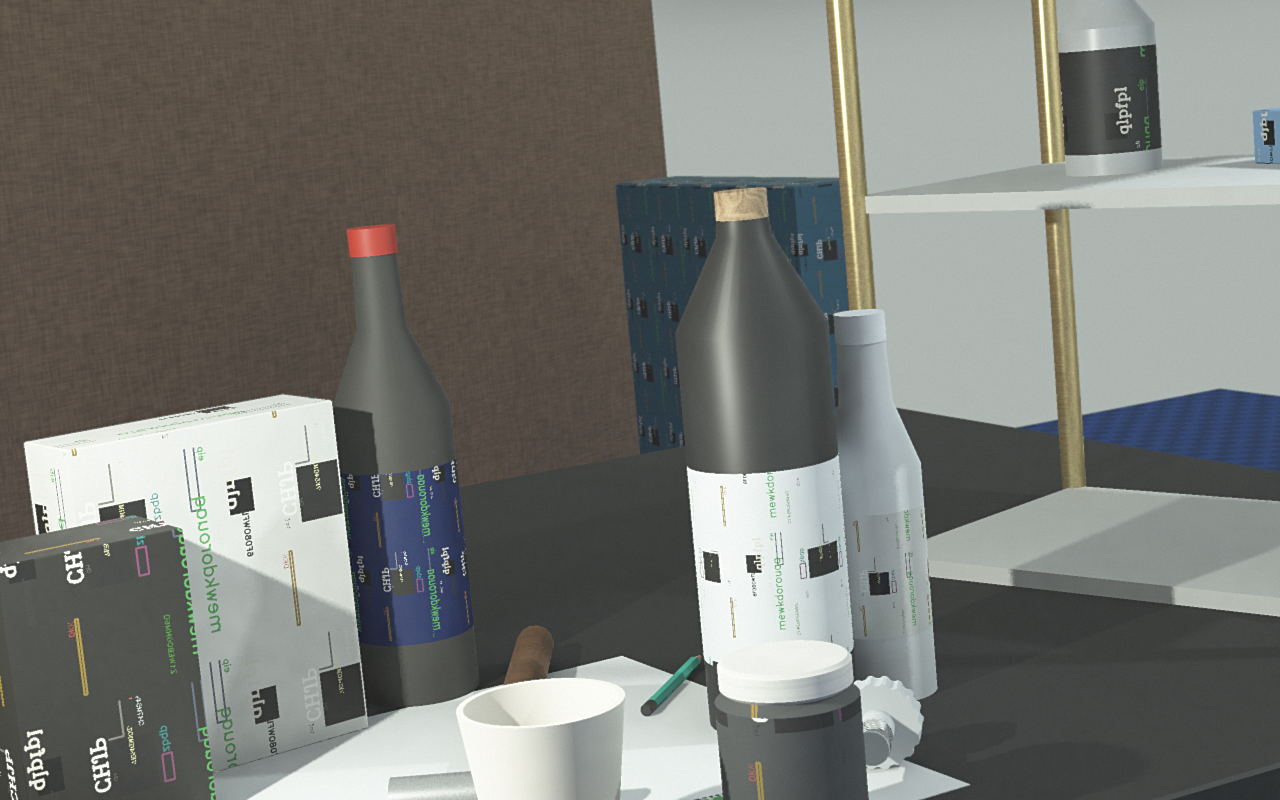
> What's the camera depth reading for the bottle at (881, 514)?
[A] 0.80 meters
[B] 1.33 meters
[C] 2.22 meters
B
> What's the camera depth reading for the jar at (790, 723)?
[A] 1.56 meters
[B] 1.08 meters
B
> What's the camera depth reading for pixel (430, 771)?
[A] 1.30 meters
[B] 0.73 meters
A
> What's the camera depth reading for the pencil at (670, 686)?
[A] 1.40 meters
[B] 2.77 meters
A
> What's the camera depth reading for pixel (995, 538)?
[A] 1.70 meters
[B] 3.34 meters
A
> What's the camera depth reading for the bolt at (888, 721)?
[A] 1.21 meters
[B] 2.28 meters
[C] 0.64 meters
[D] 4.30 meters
A
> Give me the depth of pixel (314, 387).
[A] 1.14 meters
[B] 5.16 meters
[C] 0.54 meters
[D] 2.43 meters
B
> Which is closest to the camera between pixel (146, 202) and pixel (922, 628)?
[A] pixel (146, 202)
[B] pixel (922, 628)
B
